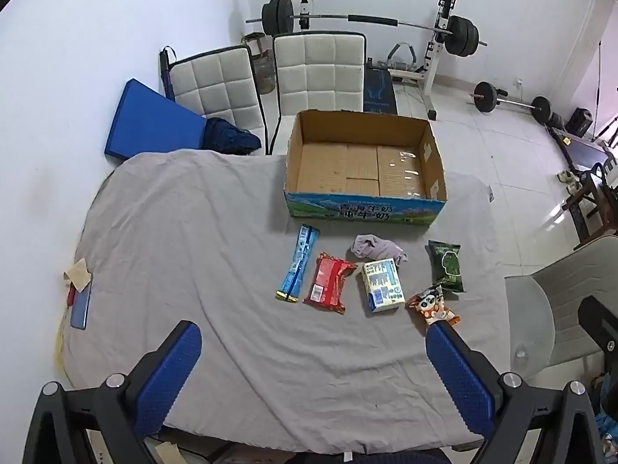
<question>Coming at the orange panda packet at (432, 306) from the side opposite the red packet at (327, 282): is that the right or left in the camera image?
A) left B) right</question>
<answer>B</answer>
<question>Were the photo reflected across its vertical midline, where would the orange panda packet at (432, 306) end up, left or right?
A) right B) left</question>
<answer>B</answer>
